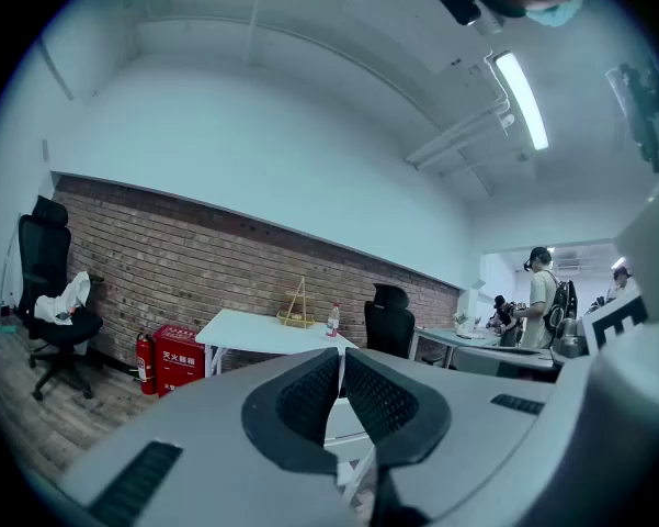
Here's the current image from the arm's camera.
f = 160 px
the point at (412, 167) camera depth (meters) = 1.81
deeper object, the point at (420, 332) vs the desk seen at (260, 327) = point at (420, 332)
